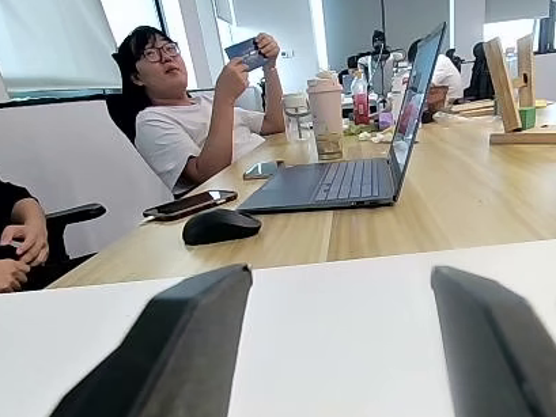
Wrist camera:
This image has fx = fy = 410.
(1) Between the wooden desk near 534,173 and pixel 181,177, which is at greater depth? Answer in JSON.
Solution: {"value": "pixel 181,177"}
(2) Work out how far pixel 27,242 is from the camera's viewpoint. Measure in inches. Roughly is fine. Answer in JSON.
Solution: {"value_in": 37}
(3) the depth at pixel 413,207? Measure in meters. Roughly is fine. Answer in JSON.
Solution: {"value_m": 0.49}
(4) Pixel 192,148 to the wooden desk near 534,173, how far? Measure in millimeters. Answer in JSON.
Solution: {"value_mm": 820}
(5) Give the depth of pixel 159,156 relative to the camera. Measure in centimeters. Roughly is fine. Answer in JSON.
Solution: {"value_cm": 111}
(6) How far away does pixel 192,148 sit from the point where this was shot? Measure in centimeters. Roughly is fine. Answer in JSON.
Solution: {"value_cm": 112}
